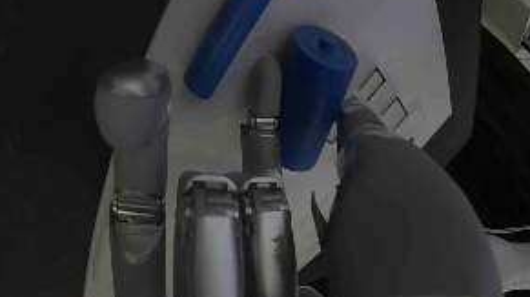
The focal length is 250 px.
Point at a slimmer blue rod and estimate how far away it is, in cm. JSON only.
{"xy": [235, 28], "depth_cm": 8.8}
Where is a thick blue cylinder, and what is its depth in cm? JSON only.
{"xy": [306, 95], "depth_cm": 10.9}
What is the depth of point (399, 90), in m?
0.204
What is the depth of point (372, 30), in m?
0.142
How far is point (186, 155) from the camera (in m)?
0.131
